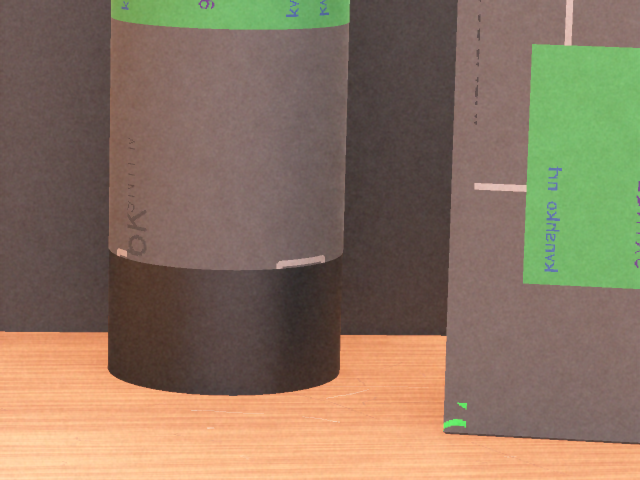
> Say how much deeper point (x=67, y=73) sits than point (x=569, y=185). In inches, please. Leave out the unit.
5.1
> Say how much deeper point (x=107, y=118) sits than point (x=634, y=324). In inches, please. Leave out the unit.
5.1
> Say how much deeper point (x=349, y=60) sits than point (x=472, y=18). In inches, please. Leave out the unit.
5.6
